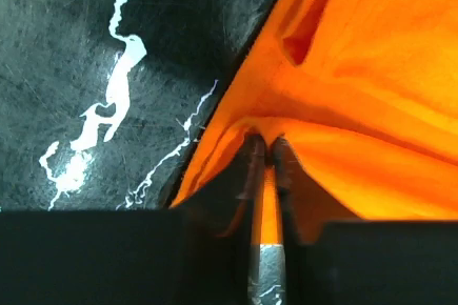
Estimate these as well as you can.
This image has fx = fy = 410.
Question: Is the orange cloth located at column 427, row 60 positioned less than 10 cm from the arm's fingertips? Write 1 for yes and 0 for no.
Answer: 1

